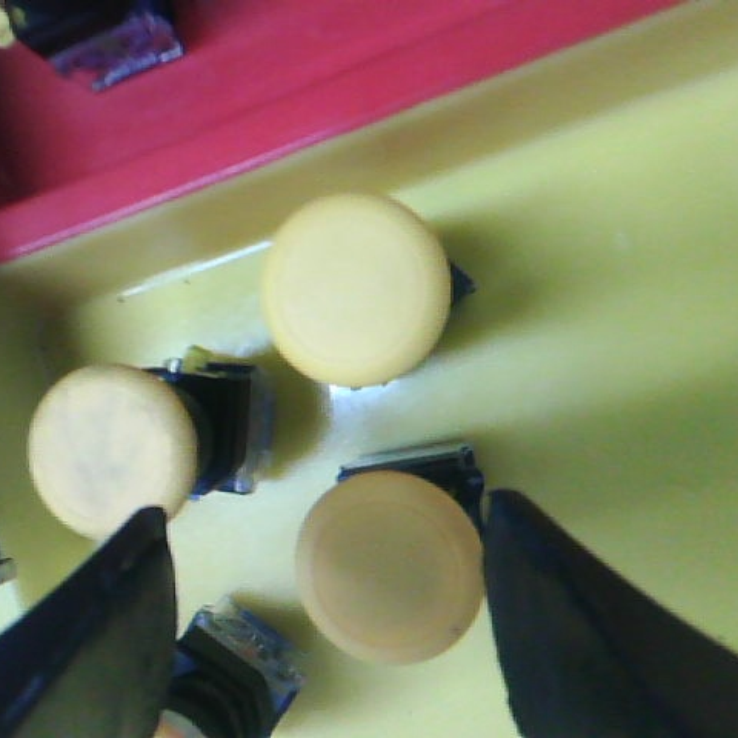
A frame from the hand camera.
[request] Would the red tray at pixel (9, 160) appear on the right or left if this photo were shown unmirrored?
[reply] left
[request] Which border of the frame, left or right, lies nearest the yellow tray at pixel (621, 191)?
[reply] right
